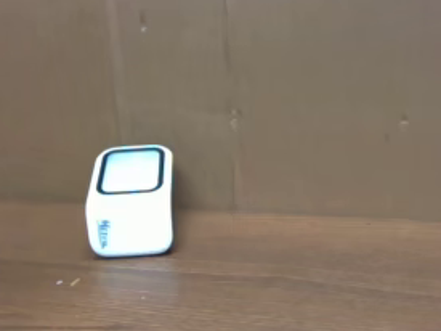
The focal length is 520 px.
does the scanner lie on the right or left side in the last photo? left
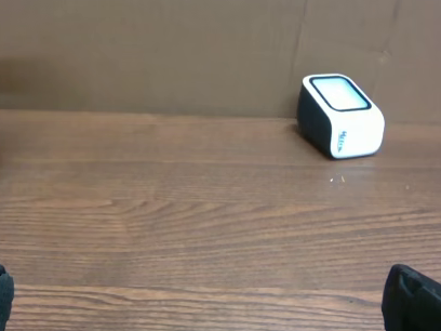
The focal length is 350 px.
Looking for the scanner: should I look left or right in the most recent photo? right
